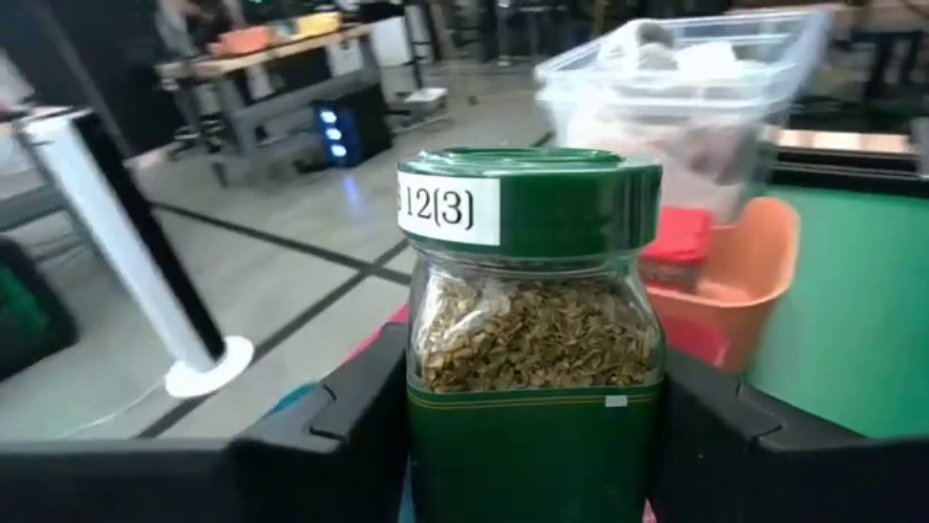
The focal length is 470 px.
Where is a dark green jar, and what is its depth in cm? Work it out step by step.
Position in the image: (530, 334)
Opposite edges: (409, 339), (661, 331)
Span in pixels = sqrt((661 - 409)^2 + (339 - 331)^2) = 252 px
Actual span ≈ 3.8 cm
Distance = focal length * actual span / span in pixels = 470 * 3.8 / 252 = 7.1 cm
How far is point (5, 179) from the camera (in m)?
2.195
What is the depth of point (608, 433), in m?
0.068
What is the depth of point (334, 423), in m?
0.062
